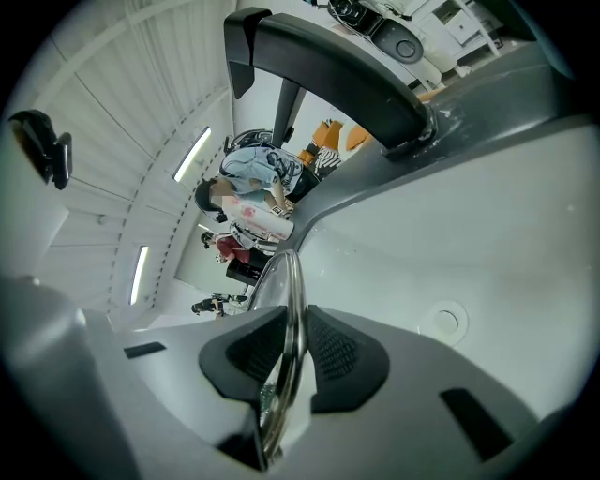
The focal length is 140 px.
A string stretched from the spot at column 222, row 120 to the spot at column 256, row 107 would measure four feet.
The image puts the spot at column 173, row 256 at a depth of ten feet.
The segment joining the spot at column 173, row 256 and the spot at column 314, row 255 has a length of fifteen feet.
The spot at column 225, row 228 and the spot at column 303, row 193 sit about eleven feet from each other.
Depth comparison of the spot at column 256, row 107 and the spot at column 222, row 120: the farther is the spot at column 222, row 120.
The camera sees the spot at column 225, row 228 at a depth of twelve feet.
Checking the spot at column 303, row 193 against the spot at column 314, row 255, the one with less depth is the spot at column 314, row 255.
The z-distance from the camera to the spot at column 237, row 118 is nine feet.
